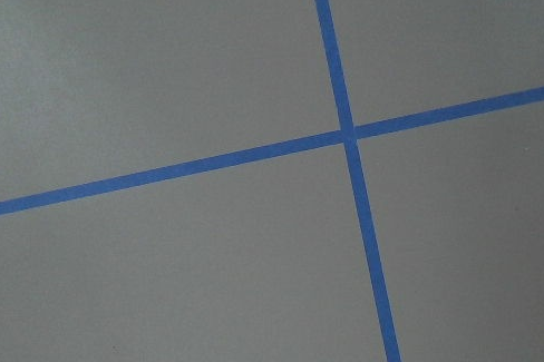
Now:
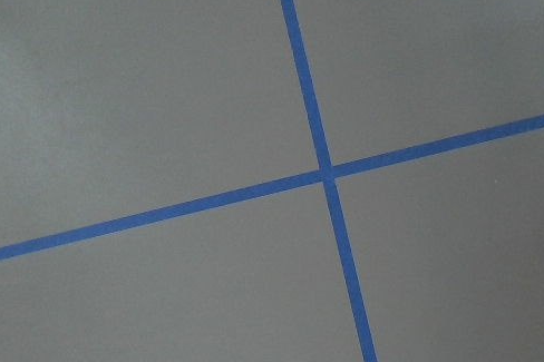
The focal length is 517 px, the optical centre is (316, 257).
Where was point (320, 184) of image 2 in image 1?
[341, 145]
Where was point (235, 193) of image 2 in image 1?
[251, 152]
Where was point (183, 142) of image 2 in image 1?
[197, 96]
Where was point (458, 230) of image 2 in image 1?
[485, 197]
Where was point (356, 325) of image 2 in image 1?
[374, 295]
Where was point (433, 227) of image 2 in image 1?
[458, 194]
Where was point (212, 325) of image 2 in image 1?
[223, 291]
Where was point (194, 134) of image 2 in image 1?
[209, 88]
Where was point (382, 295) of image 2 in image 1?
[403, 264]
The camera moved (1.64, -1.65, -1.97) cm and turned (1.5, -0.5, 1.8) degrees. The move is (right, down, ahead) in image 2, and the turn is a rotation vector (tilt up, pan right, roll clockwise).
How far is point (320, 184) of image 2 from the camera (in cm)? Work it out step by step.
Match in image 1: (341, 145)
Lens distortion: small
Corrected for the turn = (341, 145) rotated by (-1.5, 0.5, -1.8) degrees = (342, 158)
Parallax in y = 158 − 184 = -26 px
Pixels from centre = 158 − 257 = -99 px
Depth = (focal length × move down − pixels from centre × move ahead) ÷ parallax = (517 × (-1.65) − (-99) × (-1.97)) ÷ (-26) = (-853.05 − 195.03) ÷ (-26) = -1048.08 ÷ (-26) = 40.3 cm
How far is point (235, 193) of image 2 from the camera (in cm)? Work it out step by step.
Match in image 1: (251, 152)
Lens distortion: small
Corrected for the turn = (251, 152) rotated by (-1.5, 0.5, -1.8) degrees = (253, 168)
Parallax in y = 168 − 193 = -25 px
Pixels from centre = 168 − 257 = -89 px
Depth = (focal length × move down − pixels from centre × move ahead) ÷ parallax = (517 × (-1.65) − (-89) × (-1.97)) ÷ (-25) = (-853.05 − 175.33) ÷ (-25) = -1028.38 ÷ (-25) = 41.1 cm
